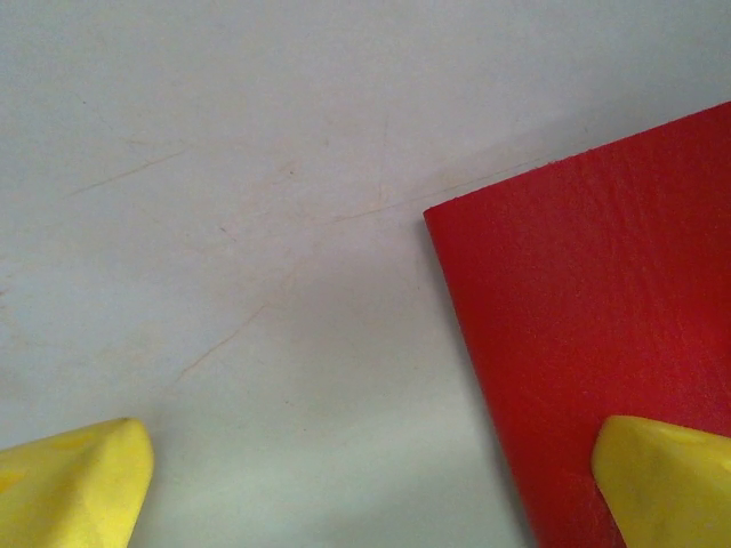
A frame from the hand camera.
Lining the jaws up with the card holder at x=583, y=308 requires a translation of 4 centimetres to the right and 2 centimetres up.
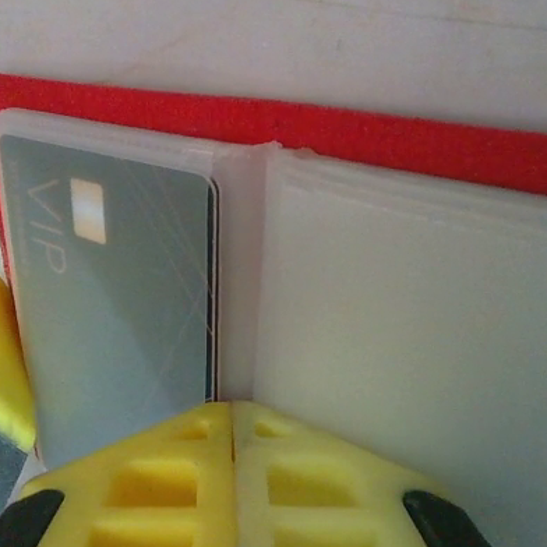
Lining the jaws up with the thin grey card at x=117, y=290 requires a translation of 2 centimetres to the left and 2 centimetres up.
